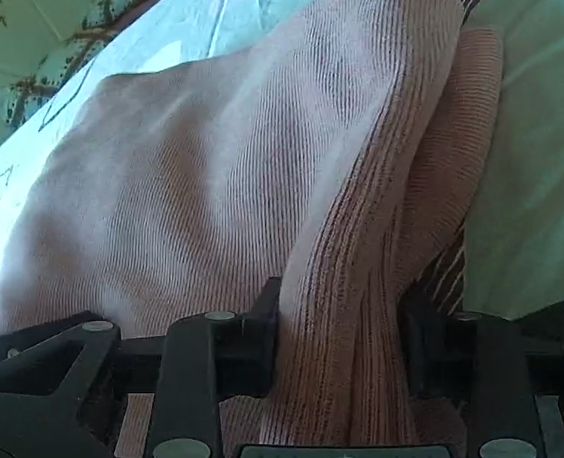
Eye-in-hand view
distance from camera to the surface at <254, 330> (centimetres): 10
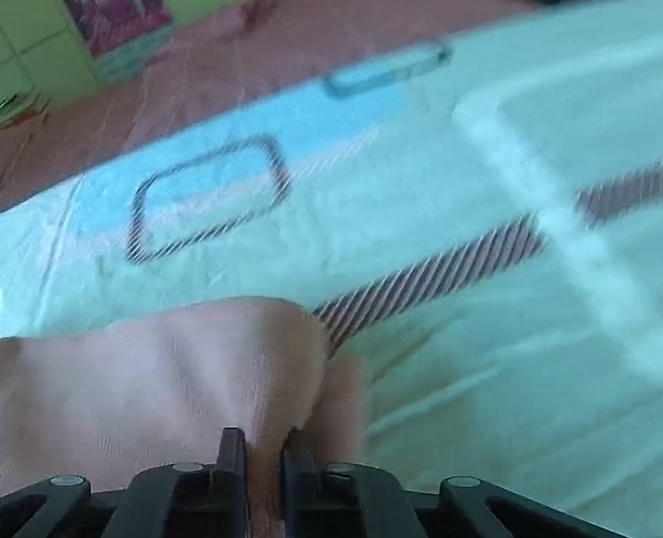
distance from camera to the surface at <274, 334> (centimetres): 17
